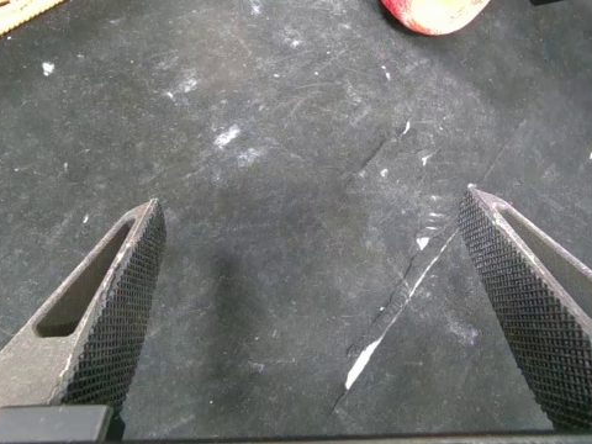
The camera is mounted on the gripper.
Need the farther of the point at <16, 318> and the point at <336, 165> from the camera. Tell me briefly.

The point at <336, 165> is further.

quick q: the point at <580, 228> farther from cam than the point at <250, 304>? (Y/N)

Y.

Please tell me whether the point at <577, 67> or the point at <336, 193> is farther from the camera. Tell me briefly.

Farther: the point at <577, 67>

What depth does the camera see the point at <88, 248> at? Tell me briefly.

16.3 centimeters from the camera.

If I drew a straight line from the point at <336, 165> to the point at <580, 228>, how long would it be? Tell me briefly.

Estimated: 15.0 centimeters.

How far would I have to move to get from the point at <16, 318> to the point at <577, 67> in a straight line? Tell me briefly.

Best guess: 35.5 centimeters.

